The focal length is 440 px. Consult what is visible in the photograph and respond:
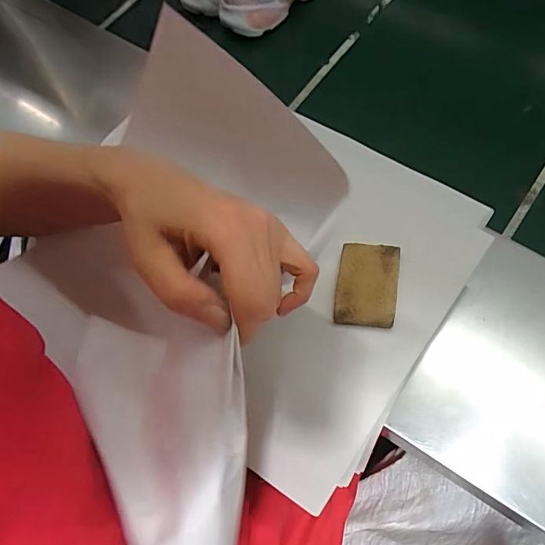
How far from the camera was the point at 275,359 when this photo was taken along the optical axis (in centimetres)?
36.4

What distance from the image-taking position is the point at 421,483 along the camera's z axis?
497 mm

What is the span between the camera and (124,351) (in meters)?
0.331

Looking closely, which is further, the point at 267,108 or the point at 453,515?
the point at 453,515

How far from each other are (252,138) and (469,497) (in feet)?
1.556

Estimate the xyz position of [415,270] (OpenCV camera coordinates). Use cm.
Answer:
(12.6, 0.1, 36.5)

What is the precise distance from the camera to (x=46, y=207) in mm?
353

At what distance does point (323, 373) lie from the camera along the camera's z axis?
1.123 feet

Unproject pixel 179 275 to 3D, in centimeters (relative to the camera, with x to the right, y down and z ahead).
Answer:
(-4.2, 0.4, 22.5)

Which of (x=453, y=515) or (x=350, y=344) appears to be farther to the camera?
(x=453, y=515)

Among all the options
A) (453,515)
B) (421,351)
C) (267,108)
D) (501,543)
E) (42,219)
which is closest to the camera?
(267,108)

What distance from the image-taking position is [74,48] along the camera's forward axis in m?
0.682

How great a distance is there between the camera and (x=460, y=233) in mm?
371

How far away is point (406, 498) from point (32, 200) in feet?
1.619

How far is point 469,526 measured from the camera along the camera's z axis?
467mm

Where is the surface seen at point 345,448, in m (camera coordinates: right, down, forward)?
(0.059, 0.140, 0.323)

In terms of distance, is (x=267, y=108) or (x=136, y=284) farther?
(x=136, y=284)

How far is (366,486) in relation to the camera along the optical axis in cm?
53.8

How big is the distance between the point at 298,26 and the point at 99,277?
506 mm

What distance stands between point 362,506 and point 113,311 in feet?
1.301

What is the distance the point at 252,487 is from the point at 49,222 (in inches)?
11.72

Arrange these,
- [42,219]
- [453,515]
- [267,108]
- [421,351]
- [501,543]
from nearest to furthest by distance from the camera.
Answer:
[267,108], [421,351], [42,219], [501,543], [453,515]

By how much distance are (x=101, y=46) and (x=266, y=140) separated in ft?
1.550
